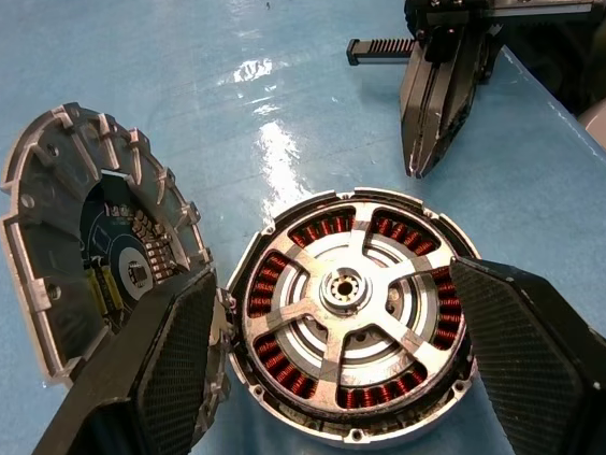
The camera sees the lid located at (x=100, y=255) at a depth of 0.115 meters.
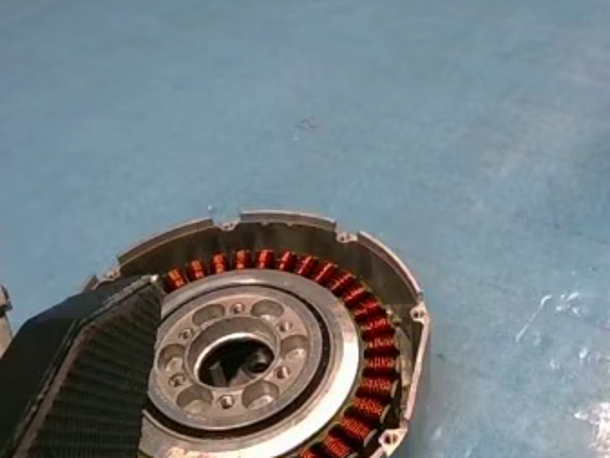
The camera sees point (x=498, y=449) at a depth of 0.173 meters.
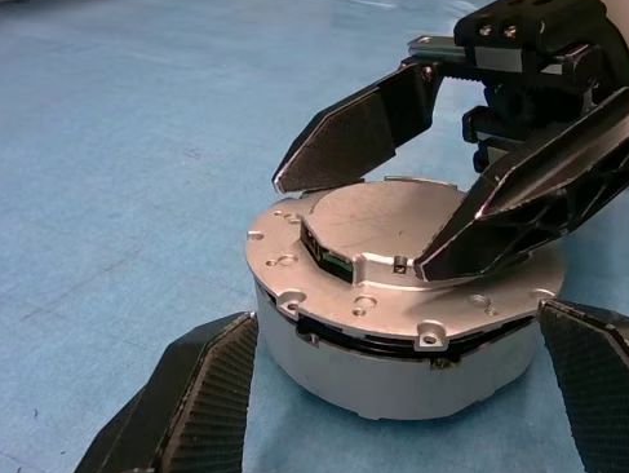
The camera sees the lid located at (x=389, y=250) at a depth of 0.132 meters.
